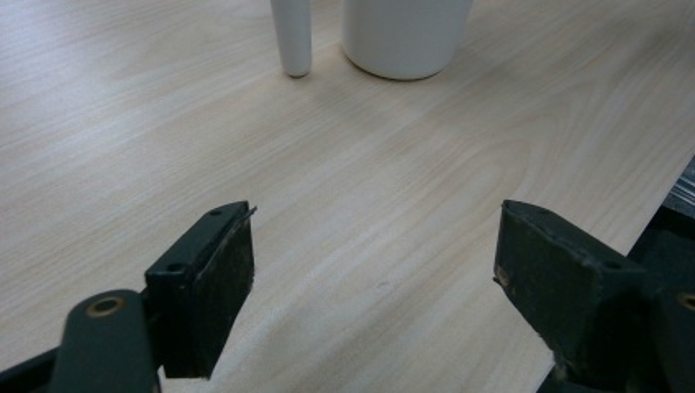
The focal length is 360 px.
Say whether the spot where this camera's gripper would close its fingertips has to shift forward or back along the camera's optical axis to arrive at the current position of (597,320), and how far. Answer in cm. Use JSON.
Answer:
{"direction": "back", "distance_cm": 4.8}

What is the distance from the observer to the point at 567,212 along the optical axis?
159 millimetres

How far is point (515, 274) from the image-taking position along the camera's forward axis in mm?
88

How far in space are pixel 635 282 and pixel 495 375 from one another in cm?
7.0

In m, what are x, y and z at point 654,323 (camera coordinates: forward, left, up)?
(0.060, -0.052, -0.022)

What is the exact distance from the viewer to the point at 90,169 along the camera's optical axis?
0.160 meters

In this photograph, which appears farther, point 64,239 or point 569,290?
point 64,239

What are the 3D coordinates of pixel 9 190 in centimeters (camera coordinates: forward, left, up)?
(15.1, 14.4, 0.3)

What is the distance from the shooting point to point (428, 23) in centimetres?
18.2

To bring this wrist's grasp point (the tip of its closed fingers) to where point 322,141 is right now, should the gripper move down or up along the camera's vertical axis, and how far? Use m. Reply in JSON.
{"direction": "up", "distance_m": 0.035}

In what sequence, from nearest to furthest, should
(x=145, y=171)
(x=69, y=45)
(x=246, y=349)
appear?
(x=246, y=349), (x=145, y=171), (x=69, y=45)

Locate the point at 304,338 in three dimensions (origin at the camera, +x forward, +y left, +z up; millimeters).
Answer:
(122, 15, -49)

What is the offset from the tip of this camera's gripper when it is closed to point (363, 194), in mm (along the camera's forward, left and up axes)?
(46, 3, 9)

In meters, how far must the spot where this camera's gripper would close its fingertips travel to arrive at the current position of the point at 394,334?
0.043

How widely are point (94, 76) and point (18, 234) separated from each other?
0.102 metres

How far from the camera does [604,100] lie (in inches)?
8.11

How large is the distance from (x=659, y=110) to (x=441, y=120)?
130 millimetres

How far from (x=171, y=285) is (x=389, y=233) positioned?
0.322ft

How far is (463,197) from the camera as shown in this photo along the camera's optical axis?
0.161 m

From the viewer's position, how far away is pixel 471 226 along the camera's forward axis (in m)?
0.152

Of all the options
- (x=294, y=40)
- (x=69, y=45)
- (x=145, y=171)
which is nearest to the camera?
(x=145, y=171)

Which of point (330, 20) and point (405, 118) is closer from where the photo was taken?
point (405, 118)

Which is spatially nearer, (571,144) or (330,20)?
(571,144)

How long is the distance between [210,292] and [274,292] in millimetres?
63

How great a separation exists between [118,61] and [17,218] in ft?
0.355

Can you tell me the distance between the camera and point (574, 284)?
0.069m

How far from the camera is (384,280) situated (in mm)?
136
